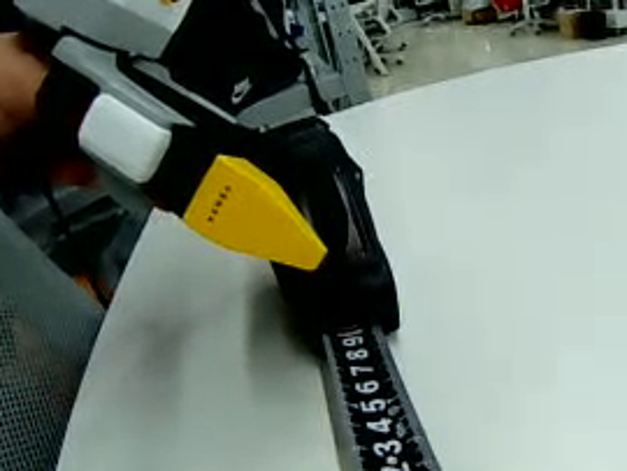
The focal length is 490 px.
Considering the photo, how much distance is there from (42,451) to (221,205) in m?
0.172

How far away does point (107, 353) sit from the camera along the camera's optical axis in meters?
0.265

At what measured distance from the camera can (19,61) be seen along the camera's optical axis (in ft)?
0.530

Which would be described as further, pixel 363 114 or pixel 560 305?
pixel 363 114

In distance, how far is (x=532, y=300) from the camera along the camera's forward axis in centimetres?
18.9

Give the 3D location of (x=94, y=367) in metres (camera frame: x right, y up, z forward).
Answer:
(-0.130, -0.073, 0.257)

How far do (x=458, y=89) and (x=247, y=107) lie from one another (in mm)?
603

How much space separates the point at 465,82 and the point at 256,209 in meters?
0.430

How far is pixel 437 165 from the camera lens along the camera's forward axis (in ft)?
1.111

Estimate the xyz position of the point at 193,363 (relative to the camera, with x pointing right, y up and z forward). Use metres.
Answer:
(-0.060, -0.061, 0.231)

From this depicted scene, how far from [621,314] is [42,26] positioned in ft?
0.837

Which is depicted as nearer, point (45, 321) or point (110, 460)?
point (110, 460)

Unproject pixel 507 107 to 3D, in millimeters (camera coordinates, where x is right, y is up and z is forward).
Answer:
(172, 119, 411)

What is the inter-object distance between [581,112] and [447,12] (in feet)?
18.893

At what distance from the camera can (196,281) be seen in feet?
0.996

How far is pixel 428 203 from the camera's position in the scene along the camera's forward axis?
0.294 m

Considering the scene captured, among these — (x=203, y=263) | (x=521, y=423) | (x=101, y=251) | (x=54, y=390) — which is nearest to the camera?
(x=521, y=423)

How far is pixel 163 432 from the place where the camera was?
194mm

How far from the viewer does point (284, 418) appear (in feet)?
0.592

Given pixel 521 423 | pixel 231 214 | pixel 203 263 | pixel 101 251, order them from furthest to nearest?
pixel 101 251
pixel 203 263
pixel 231 214
pixel 521 423

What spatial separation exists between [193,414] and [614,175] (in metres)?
0.265

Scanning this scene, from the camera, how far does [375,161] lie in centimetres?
38.5

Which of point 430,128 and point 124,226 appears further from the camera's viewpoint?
point 124,226
